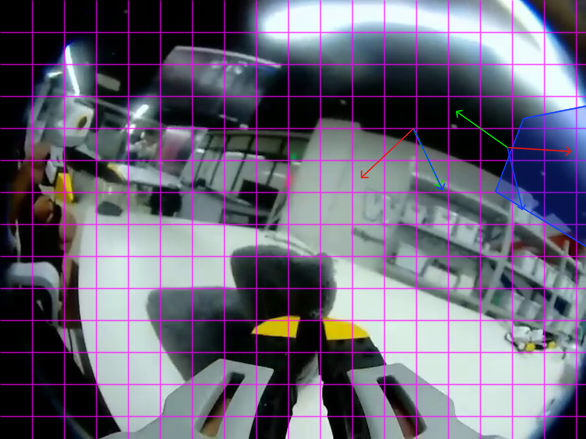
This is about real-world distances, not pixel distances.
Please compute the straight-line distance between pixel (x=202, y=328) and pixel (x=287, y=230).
about 2869 mm
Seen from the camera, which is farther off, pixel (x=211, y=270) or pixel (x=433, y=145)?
pixel (x=433, y=145)
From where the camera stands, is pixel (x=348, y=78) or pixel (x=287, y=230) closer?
pixel (x=348, y=78)
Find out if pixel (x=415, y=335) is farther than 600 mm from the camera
no
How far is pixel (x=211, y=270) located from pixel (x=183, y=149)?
about 558 mm
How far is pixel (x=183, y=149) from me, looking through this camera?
about 634 mm
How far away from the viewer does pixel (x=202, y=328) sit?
about 188 mm
